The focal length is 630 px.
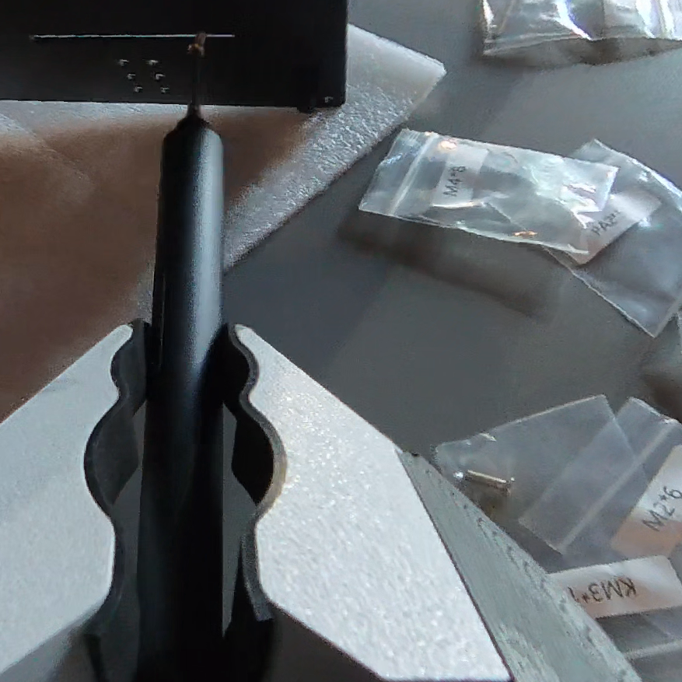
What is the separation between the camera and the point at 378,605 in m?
0.07

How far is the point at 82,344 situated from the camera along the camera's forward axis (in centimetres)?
17.9

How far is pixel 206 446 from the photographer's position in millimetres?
123

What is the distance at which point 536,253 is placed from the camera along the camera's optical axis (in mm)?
197

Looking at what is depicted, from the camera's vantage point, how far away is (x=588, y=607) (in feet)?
0.47

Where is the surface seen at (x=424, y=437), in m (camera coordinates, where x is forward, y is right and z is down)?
(0.168, 0.019, 0.026)

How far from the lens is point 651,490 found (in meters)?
0.16

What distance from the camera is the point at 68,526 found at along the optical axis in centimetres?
7.4

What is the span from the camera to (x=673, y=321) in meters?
0.18

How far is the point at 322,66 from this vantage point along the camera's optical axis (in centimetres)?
20.4
